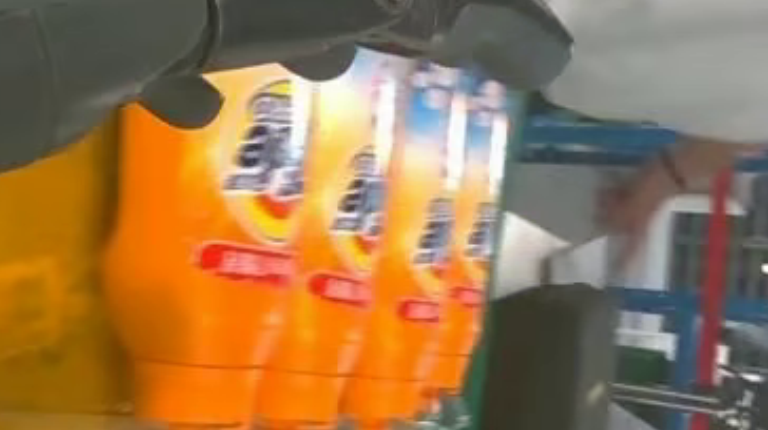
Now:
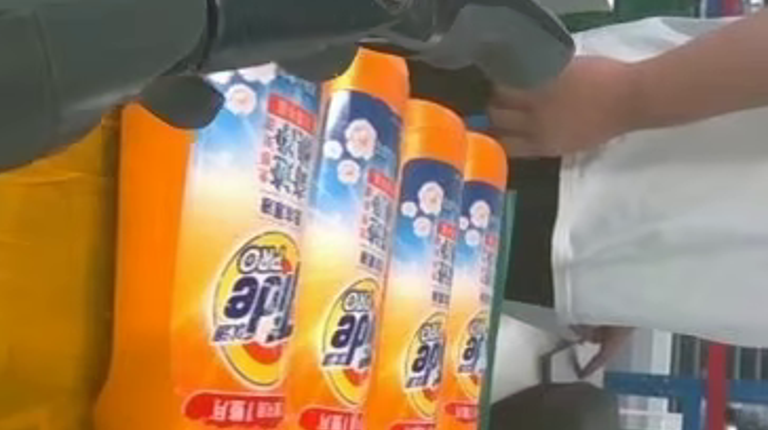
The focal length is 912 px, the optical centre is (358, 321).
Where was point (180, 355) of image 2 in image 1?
[190, 201]
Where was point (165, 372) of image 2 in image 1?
[175, 218]
